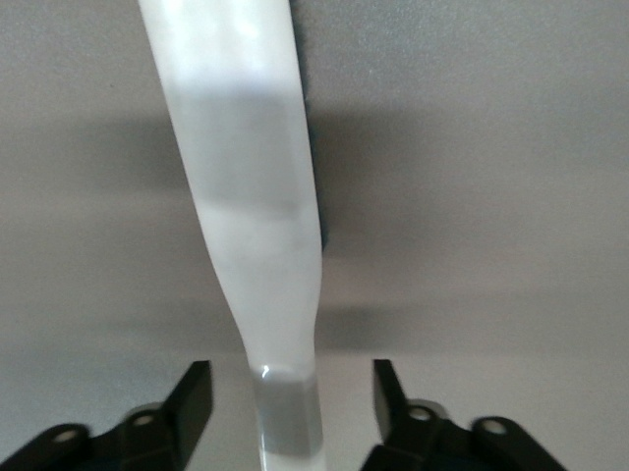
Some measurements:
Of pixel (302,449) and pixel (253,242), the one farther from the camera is pixel (302,449).
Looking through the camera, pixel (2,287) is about 19.6cm away.
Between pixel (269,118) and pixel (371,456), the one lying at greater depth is pixel (269,118).
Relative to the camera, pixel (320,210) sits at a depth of 16.4cm.
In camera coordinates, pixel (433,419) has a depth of 10.8cm.
